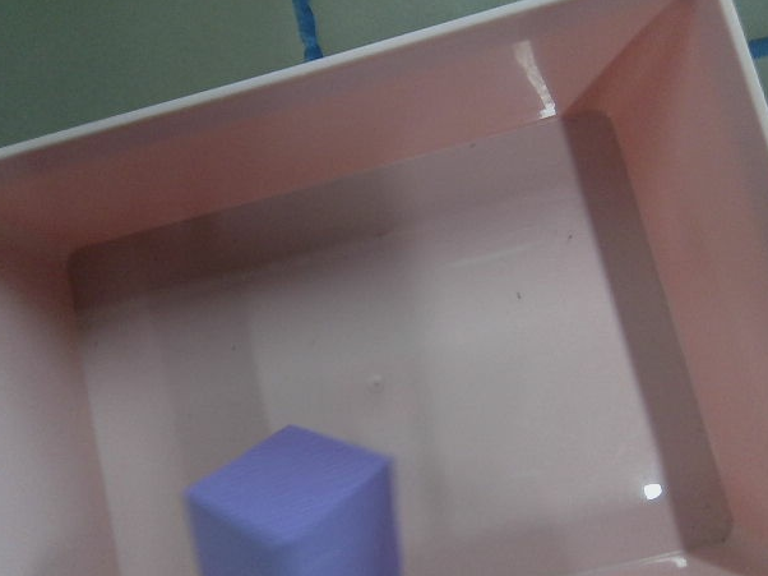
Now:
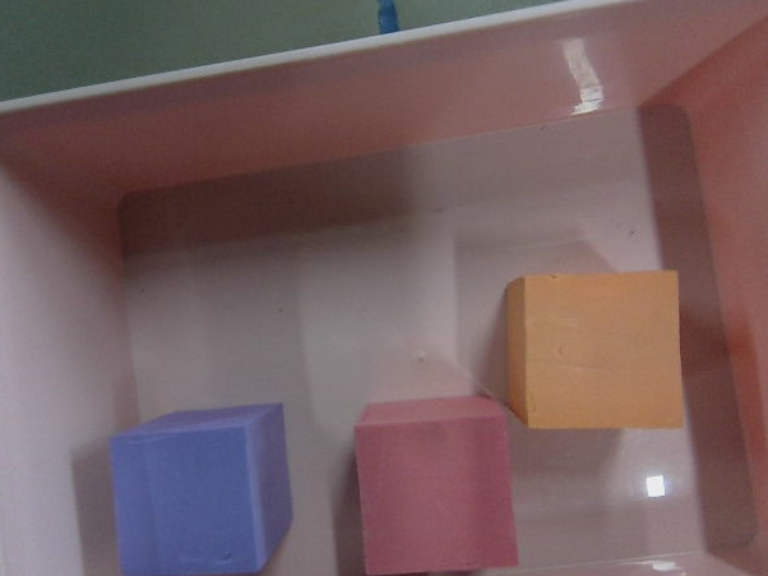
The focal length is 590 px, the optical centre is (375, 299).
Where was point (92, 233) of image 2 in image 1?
[41, 290]
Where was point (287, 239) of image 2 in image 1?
[235, 278]
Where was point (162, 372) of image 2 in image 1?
[122, 422]
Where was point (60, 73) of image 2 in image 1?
[5, 141]
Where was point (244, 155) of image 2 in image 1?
[183, 200]
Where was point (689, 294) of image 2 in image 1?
[634, 292]
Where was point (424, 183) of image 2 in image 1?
[363, 210]
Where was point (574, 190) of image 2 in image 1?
[510, 202]
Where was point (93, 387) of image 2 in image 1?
[49, 443]
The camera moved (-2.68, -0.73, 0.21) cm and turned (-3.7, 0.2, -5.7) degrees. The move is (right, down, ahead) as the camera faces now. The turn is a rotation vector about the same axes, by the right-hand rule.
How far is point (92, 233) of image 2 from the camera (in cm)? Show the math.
Same point in image 1: (41, 290)
Lens distortion: small
Corrected for the turn = (41, 290) rotated by (3.7, -0.2, 5.7) degrees = (41, 218)
Parallax in x = 41 - 92 = -51 px
Pixels from centre = 41 - 375 = -334 px
Depth = (focal length * move right - pixels from centre * move ahead) / parallax = (590 * (-2.68) - (-334) * 0.21) / (-51) = (-1581.2 - (-70.14)) / (-51) = -1511.06 / (-51) = 29.6 cm
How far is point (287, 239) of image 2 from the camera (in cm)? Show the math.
Same point in image 1: (235, 278)
Lens distortion: small
Corrected for the turn = (235, 278) rotated by (3.7, -0.2, 5.7) degrees = (237, 226)
Parallax in x = 237 - 287 = -50 px
Pixels from centre = 237 - 375 = -138 px
Depth = (focal length * move right - pixels from centre * move ahead) / parallax = (590 * (-2.68) - (-138) * 0.21) / (-50) = (-1581.2 - (-28.98)) / (-50) = -1552.22 / (-50) = 31.0 cm
